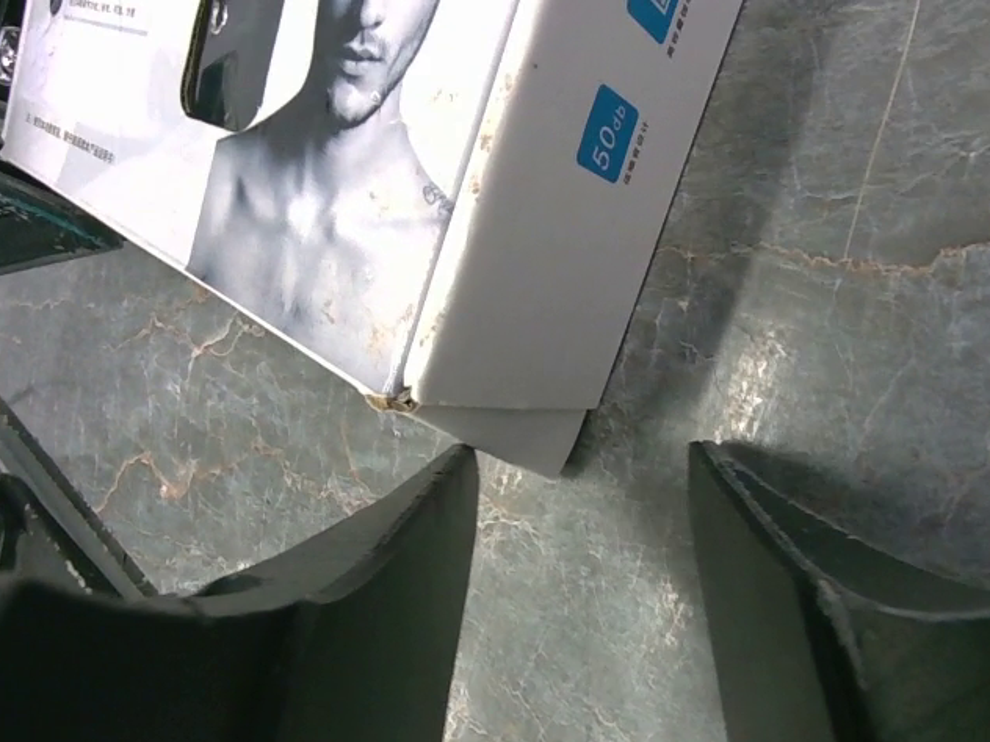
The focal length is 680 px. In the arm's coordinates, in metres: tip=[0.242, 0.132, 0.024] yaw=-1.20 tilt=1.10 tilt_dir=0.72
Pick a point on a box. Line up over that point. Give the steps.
Box: at (420, 219)
Going straight down, the gripper lands at: (628, 455)
Offset right in the image ≈ -0.004 m
Offset up in the image ≈ 0.041 m
Image right, in the arm's axes = (cos(yaw), sin(yaw)) = (cos(-1.20), sin(-1.20)) = (0.362, -0.932)
Image up, in the arm's axes = (-sin(yaw), cos(yaw)) = (0.932, 0.362)
Move = offset right × image right + offset up × image up = -0.004 × (0.362, -0.932) + 0.041 × (0.932, 0.362) = (0.037, 0.019) m
New position = tip + move = (0.242, 0.132) + (0.037, 0.019) = (0.279, 0.151) m
Length of the move = √(0.037² + 0.019²) = 0.042 m
Lined up to begin with (within 0.02 m)? 0.042 ≥ 0.02, so no
